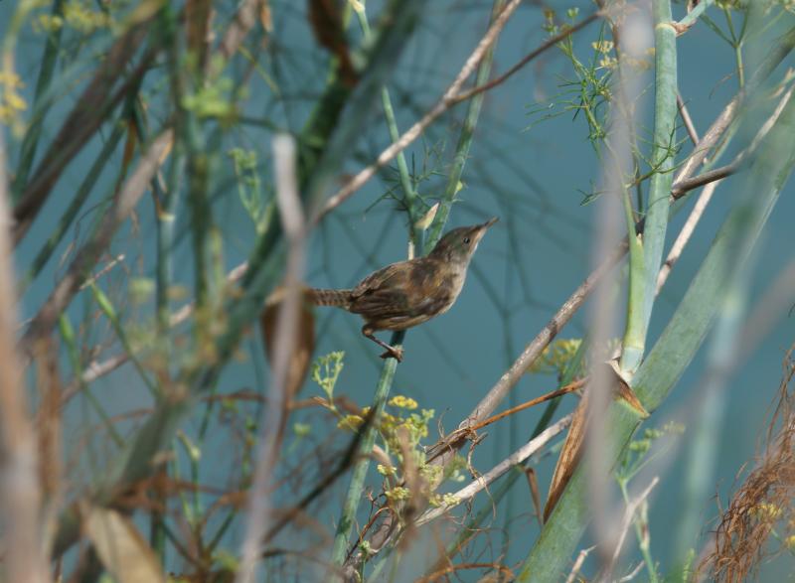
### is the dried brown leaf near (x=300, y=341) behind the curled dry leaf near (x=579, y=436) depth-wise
No.

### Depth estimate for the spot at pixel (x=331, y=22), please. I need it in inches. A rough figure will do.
26 in.

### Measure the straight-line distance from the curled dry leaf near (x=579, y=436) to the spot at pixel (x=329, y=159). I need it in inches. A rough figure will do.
14 in.

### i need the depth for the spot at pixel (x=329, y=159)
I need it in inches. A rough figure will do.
25 in.

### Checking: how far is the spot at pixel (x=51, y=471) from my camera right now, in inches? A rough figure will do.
28 in.

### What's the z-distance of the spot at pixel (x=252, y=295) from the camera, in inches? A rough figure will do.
25 in.

